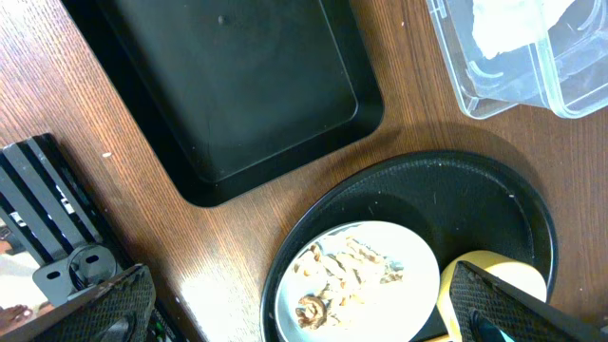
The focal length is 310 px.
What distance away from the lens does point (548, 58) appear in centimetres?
20.6

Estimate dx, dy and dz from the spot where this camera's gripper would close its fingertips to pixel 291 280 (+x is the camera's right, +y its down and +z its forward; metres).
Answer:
(-0.013, 0.082, 0.232)

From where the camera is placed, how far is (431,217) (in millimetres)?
346

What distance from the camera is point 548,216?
35.6cm

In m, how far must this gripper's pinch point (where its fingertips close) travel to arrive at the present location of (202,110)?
0.22

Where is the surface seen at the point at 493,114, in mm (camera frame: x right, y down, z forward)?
(192, -58, 311)

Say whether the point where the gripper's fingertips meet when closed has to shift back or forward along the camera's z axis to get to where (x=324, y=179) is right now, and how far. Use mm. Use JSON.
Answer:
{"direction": "forward", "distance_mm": 219}

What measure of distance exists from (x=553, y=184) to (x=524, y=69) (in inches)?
8.19

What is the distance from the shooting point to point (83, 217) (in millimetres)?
267

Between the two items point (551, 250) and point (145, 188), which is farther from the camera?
point (551, 250)

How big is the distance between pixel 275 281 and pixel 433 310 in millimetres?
208

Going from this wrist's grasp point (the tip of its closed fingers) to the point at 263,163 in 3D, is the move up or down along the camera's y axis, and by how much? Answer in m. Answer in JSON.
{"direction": "up", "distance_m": 0.041}

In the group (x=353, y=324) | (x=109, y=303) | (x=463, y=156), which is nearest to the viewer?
(x=109, y=303)

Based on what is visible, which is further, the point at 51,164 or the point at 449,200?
the point at 449,200

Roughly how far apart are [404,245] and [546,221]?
6.89 inches

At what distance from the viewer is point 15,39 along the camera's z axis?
0.788 feet

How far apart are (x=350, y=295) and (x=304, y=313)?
0.06m

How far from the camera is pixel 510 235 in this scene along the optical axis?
372 millimetres

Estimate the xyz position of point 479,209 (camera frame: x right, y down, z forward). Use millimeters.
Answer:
(202, 44, 354)

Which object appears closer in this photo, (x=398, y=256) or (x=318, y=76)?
(x=318, y=76)

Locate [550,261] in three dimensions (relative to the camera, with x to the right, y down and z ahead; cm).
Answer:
(30.1, 11.0, 37.3)

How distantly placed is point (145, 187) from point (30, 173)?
0.279 feet

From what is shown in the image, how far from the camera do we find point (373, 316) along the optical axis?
1.180 ft

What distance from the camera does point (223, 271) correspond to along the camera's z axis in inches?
12.72

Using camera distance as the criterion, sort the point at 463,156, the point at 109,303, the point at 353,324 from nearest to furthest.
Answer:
the point at 109,303 → the point at 463,156 → the point at 353,324

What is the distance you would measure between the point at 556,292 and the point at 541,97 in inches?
13.18

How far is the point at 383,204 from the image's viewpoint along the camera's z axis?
33.1cm
